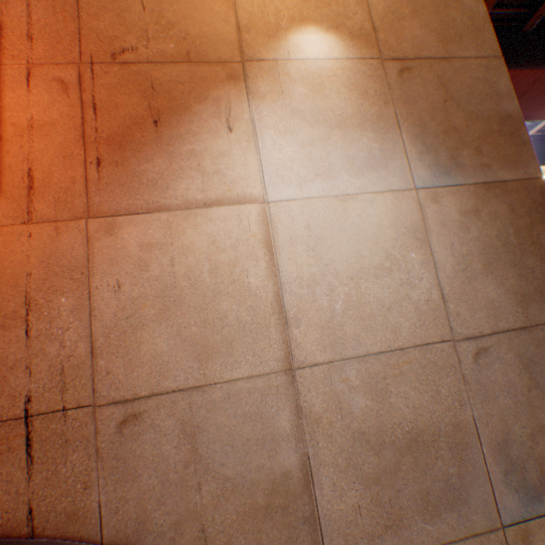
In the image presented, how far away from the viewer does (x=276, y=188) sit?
2.84 meters

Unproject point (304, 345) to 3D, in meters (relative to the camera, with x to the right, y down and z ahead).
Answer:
(0.28, 0.62, 2.53)

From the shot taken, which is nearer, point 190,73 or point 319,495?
point 319,495

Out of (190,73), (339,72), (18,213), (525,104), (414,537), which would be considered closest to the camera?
(414,537)

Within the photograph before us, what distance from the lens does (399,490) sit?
7.69ft

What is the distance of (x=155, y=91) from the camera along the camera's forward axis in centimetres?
294

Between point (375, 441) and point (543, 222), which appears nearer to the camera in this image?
point (375, 441)

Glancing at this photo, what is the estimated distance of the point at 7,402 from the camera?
2.22 metres

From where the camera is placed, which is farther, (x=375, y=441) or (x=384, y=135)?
(x=384, y=135)

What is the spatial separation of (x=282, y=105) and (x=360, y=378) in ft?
8.77

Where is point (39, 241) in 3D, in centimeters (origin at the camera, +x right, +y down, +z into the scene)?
(-187, -25, 252)

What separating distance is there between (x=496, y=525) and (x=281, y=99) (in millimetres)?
4216

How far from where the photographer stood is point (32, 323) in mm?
2365

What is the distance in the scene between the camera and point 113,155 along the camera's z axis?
275 cm

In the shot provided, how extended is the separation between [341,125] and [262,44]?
1.17 metres

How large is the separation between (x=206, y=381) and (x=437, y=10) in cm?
474

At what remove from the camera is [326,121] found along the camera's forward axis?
121 inches

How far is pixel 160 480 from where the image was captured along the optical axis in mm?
2199

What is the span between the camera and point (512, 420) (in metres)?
2.56

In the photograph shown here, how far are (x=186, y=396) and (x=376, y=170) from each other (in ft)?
8.75

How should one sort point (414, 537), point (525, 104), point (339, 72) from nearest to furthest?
1. point (414, 537)
2. point (339, 72)
3. point (525, 104)

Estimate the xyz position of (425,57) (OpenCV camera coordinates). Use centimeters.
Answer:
(170, -237, 341)

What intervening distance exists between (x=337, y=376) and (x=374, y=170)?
199cm
